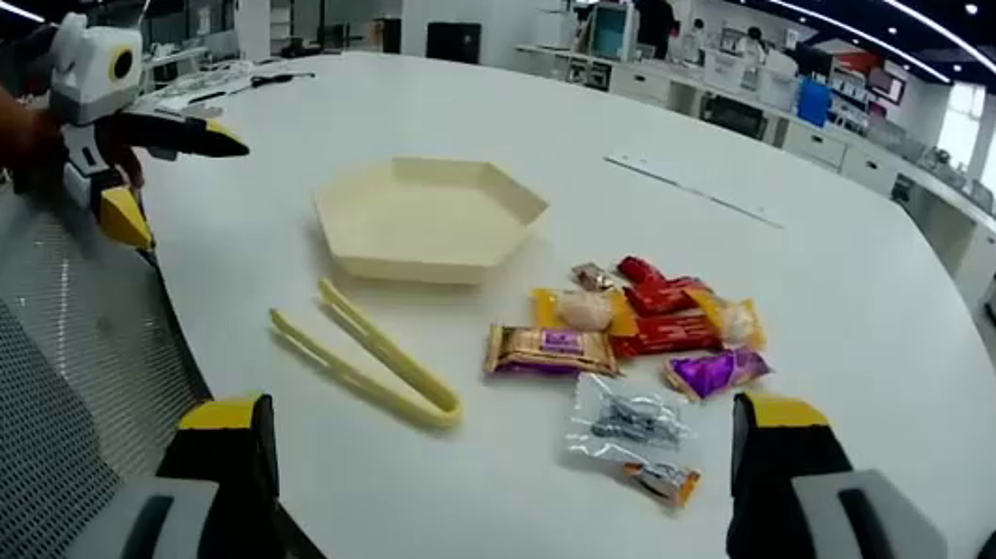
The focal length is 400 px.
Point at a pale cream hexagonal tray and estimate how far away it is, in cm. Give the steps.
Location: (402, 220)
Opposite edges: (320, 214), (528, 225)
Span in the image = sqrt((528 - 320)^2 + (225 - 214)^2) = 208 px
True span ≈ 19.8 cm
Distance from the camera = focal length * true span / span in the image = 400 * 19.8 / 208 = 38.1 cm
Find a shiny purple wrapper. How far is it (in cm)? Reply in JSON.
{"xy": [696, 376], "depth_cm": 22.0}
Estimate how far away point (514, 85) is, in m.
1.088
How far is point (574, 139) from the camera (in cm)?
67.6
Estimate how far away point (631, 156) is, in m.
0.624
